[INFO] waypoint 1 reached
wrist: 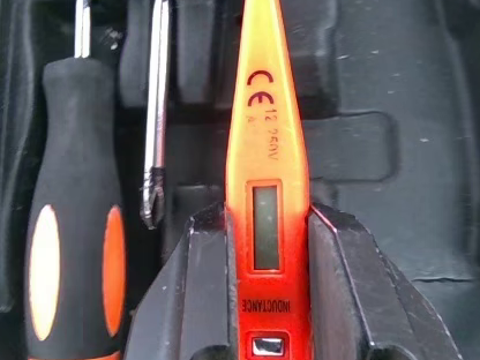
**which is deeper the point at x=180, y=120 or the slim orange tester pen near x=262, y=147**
Farther: the point at x=180, y=120

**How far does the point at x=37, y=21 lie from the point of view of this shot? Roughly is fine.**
The depth is 5 inches.

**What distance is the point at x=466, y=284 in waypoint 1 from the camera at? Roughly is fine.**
I'd estimate 4 inches.

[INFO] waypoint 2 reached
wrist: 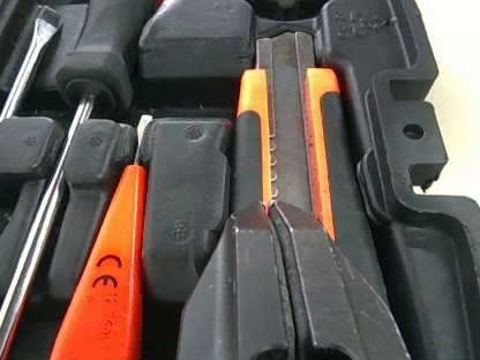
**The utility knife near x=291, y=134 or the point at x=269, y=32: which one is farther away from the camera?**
Probably the point at x=269, y=32.

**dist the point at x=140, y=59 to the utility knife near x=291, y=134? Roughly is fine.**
Looks like 2 inches.

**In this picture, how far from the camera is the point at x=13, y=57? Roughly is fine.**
Maybe 6 inches.

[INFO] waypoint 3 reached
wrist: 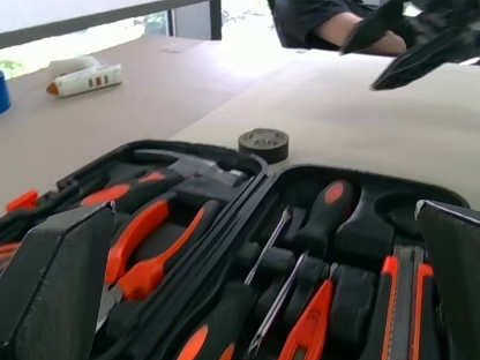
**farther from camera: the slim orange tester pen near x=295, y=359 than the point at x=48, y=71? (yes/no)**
No

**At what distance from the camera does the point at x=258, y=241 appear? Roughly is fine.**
Roughly 11 inches.

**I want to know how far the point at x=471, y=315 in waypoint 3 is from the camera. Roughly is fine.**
The depth is 3 inches.

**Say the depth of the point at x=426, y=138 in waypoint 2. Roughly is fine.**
4 inches, roughly.

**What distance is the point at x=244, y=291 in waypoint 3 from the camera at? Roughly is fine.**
The depth is 9 inches.

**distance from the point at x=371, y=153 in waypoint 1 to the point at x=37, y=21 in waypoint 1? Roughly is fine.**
Estimated: 4 inches.

